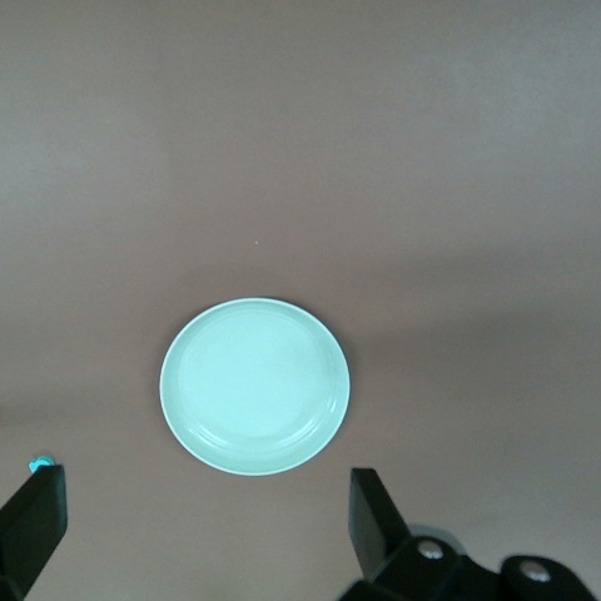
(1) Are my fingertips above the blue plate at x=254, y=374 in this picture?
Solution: No.
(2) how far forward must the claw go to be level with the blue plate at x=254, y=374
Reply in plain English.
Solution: For the fingertips to be even with the blue plate at x=254, y=374, the arm must advance 14.0in.
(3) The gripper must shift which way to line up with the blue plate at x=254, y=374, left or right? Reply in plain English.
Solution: To reach the blue plate at x=254, y=374, the hand has to go right.
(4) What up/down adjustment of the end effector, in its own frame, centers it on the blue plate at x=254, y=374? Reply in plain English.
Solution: The up/down move of the end effector in its own frame that lines it up with the blue plate at x=254, y=374 is 2.4in down.
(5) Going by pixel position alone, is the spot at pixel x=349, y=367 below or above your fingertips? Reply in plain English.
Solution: The spot at pixel x=349, y=367 appears above the fingertips in the camera image.
